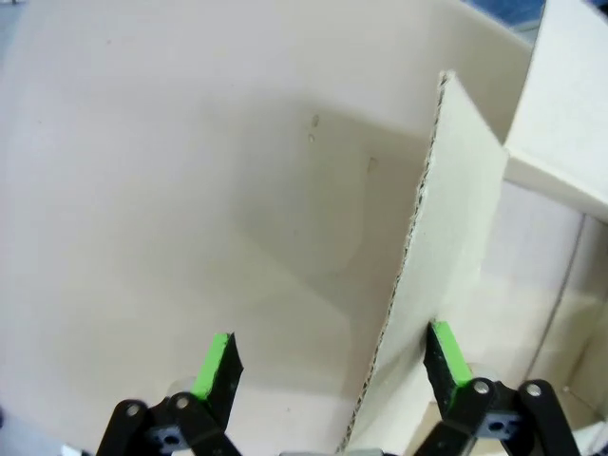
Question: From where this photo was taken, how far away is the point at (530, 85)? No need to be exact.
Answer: 6 inches

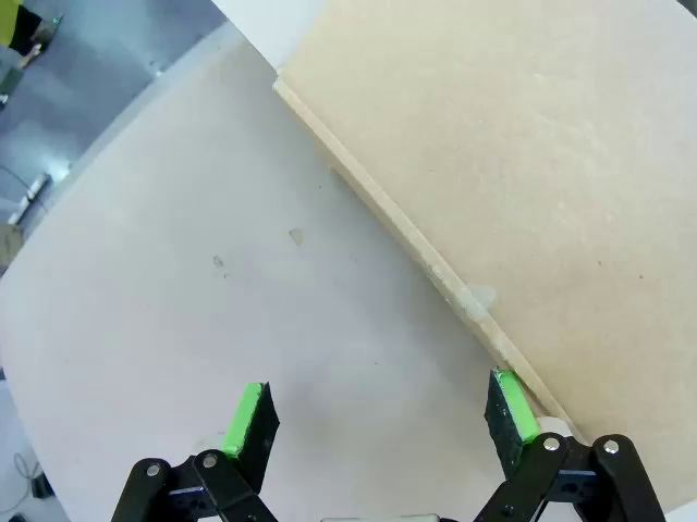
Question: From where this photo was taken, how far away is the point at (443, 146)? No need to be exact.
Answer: 5 inches

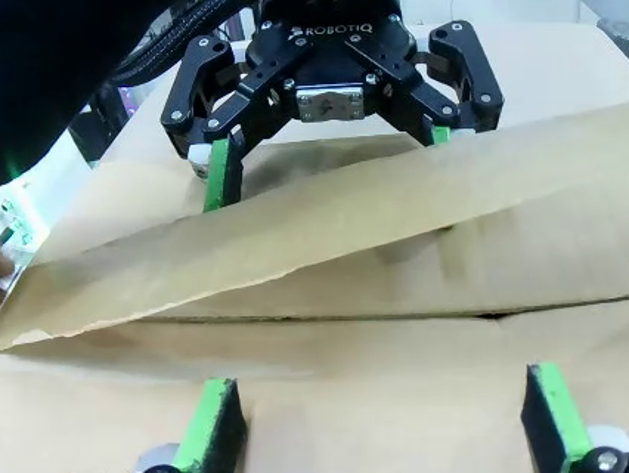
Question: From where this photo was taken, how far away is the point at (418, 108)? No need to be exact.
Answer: 9 inches

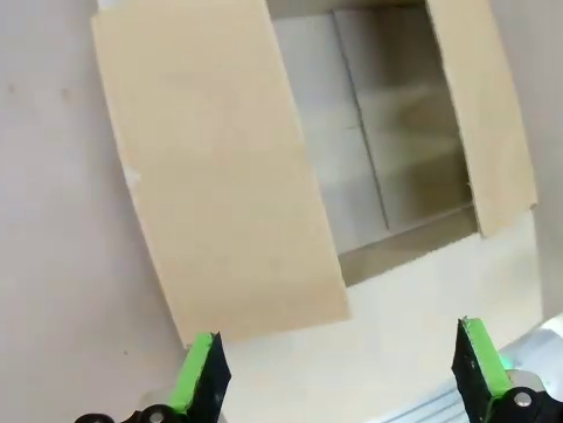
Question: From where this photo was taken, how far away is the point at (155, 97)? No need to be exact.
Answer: 10 inches

